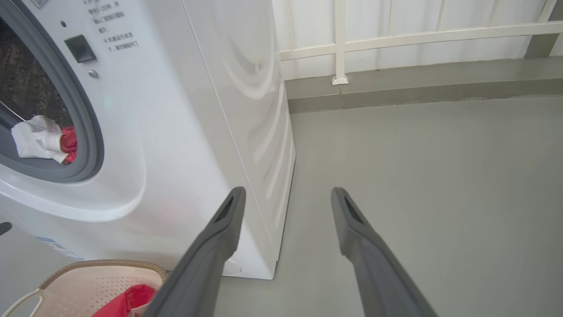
**Question:** What distance is the spot at pixel (314, 79) from the camera at, in metres? Answer in JSON.
**Answer:** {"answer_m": 1.085}

**Question:** How far away from the viewer does the garment at (42, 139) sit, in metres? Answer in JSON.
**Answer:** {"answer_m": 0.344}

**Question:** Where along the depth axis is the low kerb at (418, 83), counting from the camera, in metres? Answer in JSON.
**Answer:** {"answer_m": 0.877}

**Question:** Camera-to-spot at pixel (320, 241) range, in metres? Answer in JSON.
**Answer:** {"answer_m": 0.504}

**Question:** How much distance lies between the low kerb at (418, 83) and the garment at (42, 139), point to point, in metres? Answer in JSON.
**Answer:** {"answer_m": 1.142}

